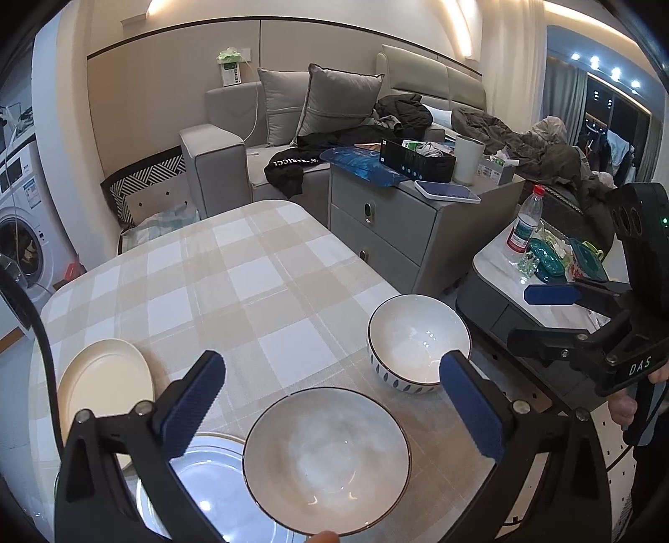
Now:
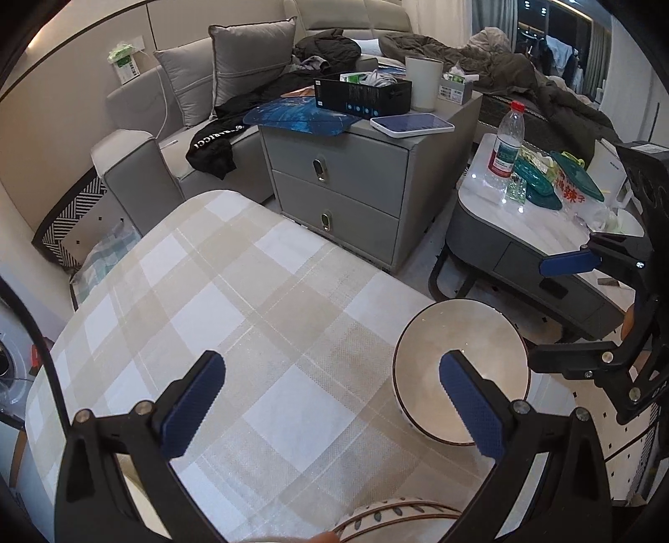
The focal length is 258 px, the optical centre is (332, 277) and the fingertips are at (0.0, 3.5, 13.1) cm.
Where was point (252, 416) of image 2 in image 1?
[264, 341]
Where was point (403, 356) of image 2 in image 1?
[377, 322]
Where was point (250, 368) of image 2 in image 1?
[275, 312]
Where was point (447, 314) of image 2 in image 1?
[412, 303]
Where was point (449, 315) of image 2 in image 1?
[413, 304]
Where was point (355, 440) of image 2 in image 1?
[331, 377]
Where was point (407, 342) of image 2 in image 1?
[380, 314]
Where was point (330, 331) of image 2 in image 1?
[340, 305]
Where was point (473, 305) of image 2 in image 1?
[432, 302]
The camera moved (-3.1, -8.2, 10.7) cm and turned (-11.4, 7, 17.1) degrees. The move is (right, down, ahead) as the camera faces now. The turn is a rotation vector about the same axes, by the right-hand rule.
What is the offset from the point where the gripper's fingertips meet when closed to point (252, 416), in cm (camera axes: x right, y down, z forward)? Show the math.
Match in image 1: (264, 341)
Lens distortion: too large to triangulate
Estimated depth: about 20.5 cm
Right of the camera: about -7.4 cm
Down from the camera: about 12.8 cm
Offset = (right, down, depth) - fingertips = (-7.4, 12.8, 20.5) - (0.0, 3.5, 13.1) = (-7.4, 9.3, 7.4) cm
If I closed now, would that point be between the fingertips? no
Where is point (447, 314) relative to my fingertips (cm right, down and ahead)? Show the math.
Match in image 1: (412, 303)
Lens distortion: small
Without the rotation = (412, 303) rotated by (11.4, -7, -17.1) degrees = (376, 233)
Parallax in y = 233 - 314 = -81 px
Pixels from centre = 233 - 277 = -44 px
Depth = (focal length * move down - pixels from centre * move ahead) / parallax = (258 * (-8.2) - (-44) * 10.7) / (-81) = (-2115.6 - (-470.8)) / (-81) = -1644.8 / (-81) = 20.3 cm
Right of the camera: about 9.9 cm
Down from the camera: about 3.1 cm
Offset = (right, down, depth) - fingertips = (9.9, 3.1, 20.3) - (0.0, 3.5, 13.1) = (9.9, -0.4, 7.2) cm
If I closed now, would that point be between the fingertips? no
